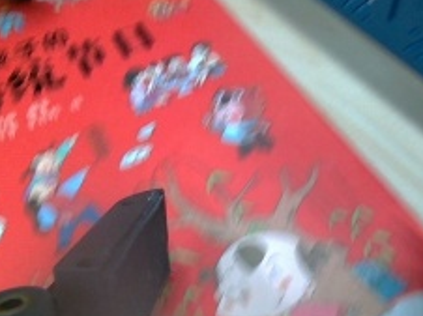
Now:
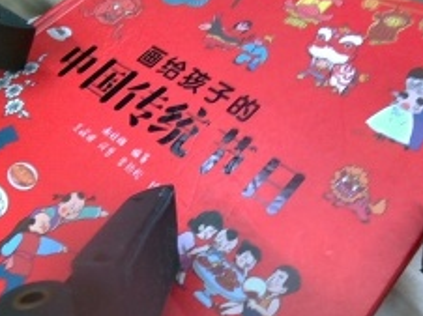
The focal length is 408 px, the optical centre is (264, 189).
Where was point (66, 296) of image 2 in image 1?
on the gripper
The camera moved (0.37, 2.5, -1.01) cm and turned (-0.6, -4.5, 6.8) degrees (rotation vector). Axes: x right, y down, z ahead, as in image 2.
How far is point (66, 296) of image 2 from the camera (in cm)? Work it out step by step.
Match in image 1: it moves with the camera, so can't triangulate
Depth ≈ 6.0 cm
